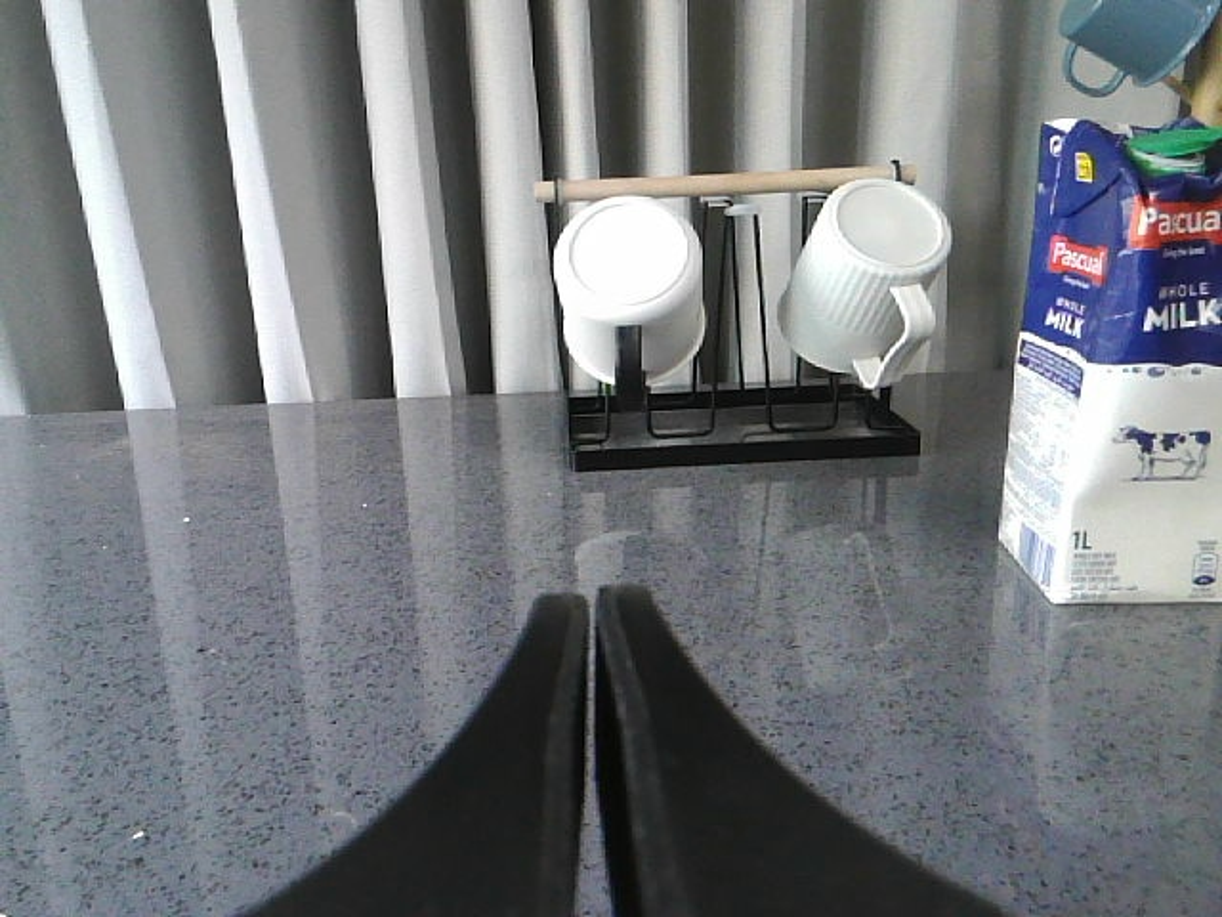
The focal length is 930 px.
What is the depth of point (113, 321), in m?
0.76
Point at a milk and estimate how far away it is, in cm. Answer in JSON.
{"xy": [1127, 365], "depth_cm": 37.3}
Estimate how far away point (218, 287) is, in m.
0.78
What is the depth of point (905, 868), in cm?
6.4
